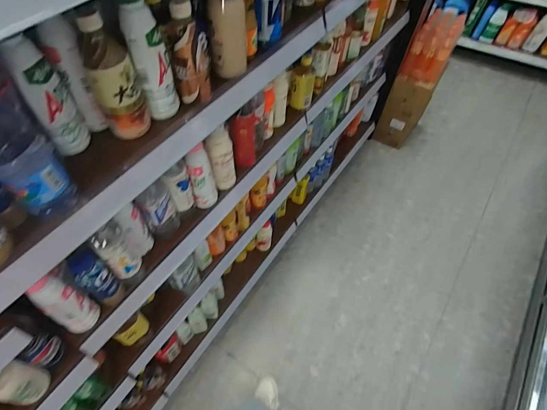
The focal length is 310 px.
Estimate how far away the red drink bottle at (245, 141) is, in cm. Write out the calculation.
Endpoints: (245, 115), (242, 169)
Real size ≈ 14.4 cm
Size in the image = sqrt((245 - 242)^2 + (169 - 115)^2) = 54 px
Depth = focal length * real size / size in the image = 310 * 14.4 / 54 = 82.7 cm
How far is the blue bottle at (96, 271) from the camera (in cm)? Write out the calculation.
Endpoints: (72, 254), (112, 298)
Real size ≈ 11.7 cm
Size in the image = sqrt((112 - 72)^2 + (298 - 254)^2) = 59 px
Depth = focal length * real size / size in the image = 310 * 11.7 / 59 = 61.5 cm
